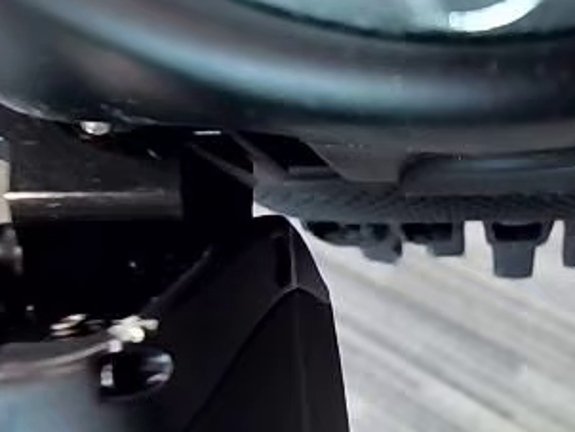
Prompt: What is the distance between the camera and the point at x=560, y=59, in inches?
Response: 1.9in

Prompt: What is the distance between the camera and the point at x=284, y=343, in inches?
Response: 2.8in

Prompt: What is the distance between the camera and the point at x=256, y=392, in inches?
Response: 2.6in

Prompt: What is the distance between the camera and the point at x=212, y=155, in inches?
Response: 2.7in

